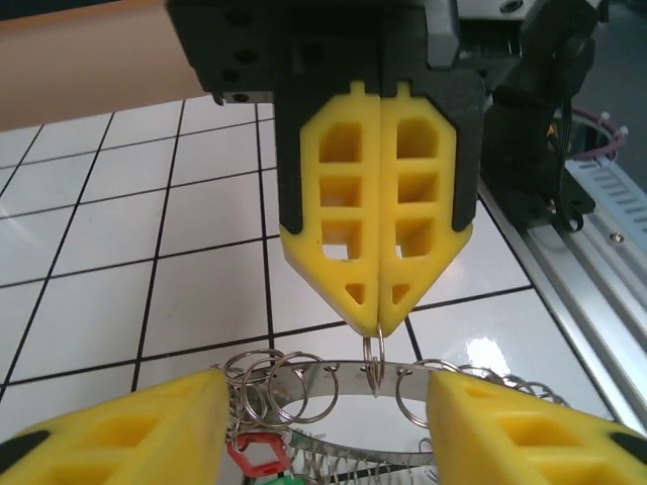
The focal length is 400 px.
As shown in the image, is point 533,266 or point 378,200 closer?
point 378,200

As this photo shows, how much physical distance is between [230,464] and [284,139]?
217mm

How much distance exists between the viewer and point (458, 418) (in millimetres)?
74

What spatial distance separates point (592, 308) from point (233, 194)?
32.4 centimetres

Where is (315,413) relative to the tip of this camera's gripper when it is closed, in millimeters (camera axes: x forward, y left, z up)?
(158, 5, -72)

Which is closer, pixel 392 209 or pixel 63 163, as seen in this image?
pixel 392 209

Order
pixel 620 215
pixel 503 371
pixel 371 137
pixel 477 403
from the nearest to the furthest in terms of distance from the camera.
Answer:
pixel 477 403 < pixel 371 137 < pixel 503 371 < pixel 620 215

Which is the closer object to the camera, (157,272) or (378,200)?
(378,200)

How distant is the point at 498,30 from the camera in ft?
0.404

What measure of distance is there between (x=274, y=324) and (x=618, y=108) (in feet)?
1.423

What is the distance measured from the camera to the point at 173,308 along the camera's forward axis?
0.321 meters

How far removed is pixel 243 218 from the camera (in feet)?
1.253

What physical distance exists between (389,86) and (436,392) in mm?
71

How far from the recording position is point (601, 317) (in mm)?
276

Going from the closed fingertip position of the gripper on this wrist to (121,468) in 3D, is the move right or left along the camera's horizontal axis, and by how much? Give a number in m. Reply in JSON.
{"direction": "left", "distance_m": 0.030}

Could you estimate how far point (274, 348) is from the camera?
0.945 ft

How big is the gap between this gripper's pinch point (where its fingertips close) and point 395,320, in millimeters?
27

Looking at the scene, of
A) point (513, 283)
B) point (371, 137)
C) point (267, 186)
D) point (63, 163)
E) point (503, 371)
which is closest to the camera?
point (371, 137)

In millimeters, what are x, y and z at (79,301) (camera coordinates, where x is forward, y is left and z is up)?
(337, 206, -48)

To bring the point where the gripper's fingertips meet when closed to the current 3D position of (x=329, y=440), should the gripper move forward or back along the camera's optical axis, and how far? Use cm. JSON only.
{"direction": "forward", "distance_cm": 14.9}

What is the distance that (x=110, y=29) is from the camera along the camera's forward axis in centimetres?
55.1

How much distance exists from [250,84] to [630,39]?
0.630 meters

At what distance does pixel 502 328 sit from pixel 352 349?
0.347 feet

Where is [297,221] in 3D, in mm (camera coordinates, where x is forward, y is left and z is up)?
(101, 6, 6)

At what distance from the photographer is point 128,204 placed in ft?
1.363

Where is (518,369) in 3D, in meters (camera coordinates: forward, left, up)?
(0.258, -0.128, -0.081)

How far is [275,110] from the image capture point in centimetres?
9.6
